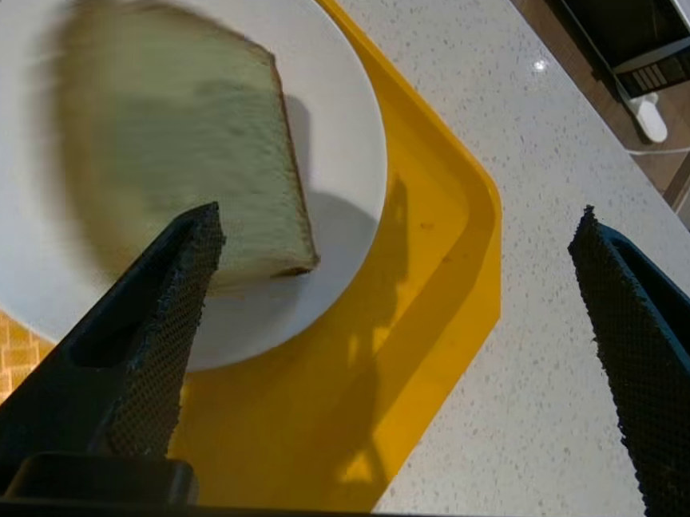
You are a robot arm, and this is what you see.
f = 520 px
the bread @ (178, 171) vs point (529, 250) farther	point (529, 250)
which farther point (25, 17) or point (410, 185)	point (410, 185)
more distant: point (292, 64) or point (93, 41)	point (292, 64)
